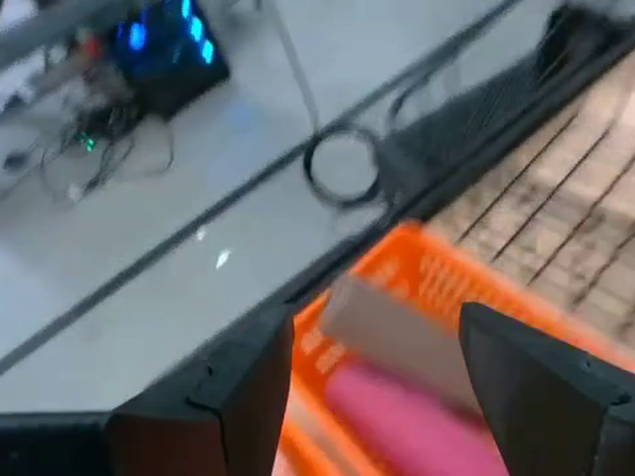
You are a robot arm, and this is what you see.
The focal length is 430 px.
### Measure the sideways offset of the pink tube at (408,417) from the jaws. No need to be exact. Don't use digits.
Right by twenty-three millimetres

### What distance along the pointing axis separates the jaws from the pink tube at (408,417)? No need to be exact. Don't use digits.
Sixty-eight millimetres

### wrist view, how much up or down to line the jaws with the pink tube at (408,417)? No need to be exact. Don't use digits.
Down by ninety-four millimetres

